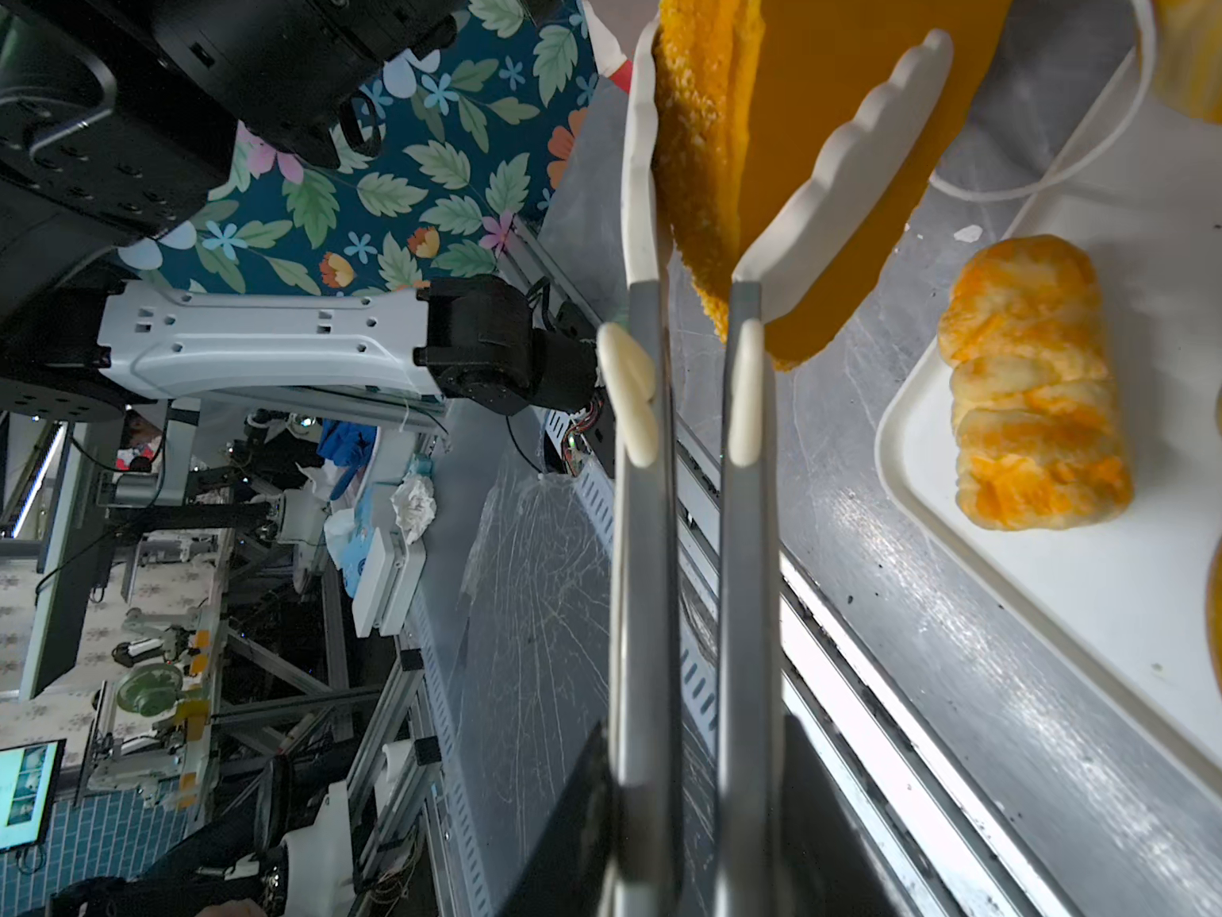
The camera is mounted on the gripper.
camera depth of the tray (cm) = 21.1
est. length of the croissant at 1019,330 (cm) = 10.7
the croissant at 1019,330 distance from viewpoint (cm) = 20.7
